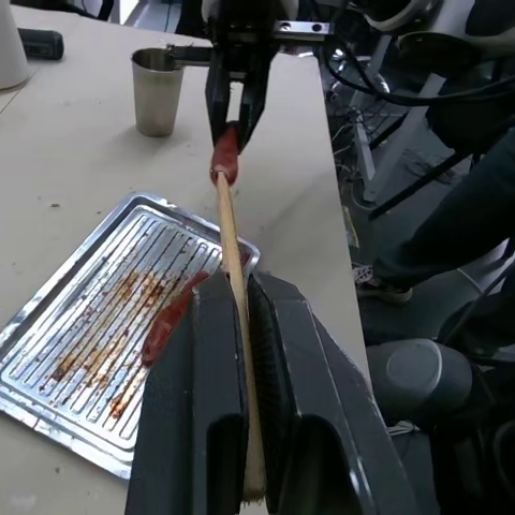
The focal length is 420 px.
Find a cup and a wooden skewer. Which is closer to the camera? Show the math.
Cup: pixel (158, 79), depth ≈ 43.6 cm
Wooden skewer: pixel (255, 476), depth ≈ 6.8 cm
Comparison: 6.8 < 43.6
Answer: wooden skewer
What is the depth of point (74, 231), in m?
0.38
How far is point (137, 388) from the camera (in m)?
0.28
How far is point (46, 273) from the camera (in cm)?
34.4
